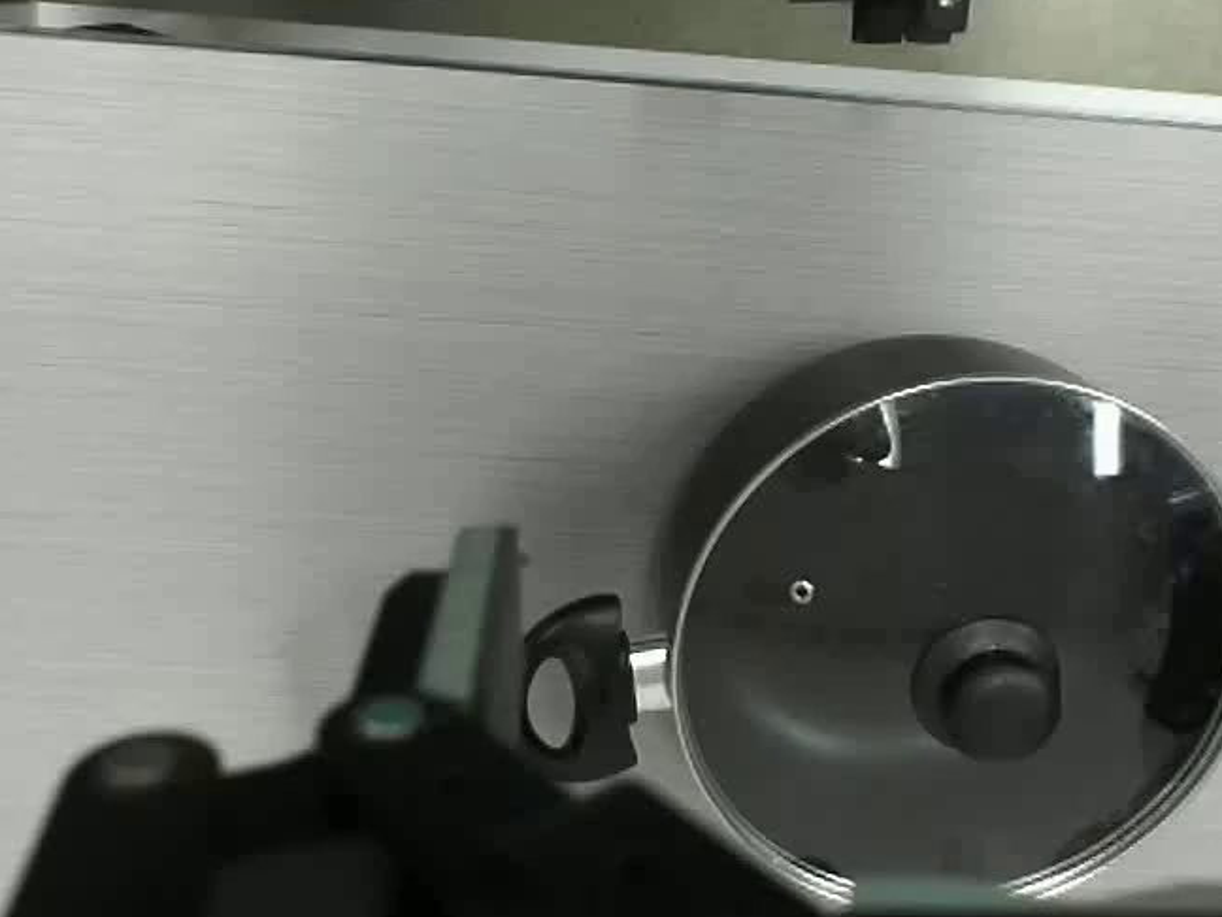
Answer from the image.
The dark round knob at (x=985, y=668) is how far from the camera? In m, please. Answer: 0.56 m
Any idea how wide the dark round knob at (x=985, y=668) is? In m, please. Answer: 0.06 m
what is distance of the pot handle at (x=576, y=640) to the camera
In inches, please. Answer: 23 in
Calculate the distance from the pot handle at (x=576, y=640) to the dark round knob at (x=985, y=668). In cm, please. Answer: 17 cm
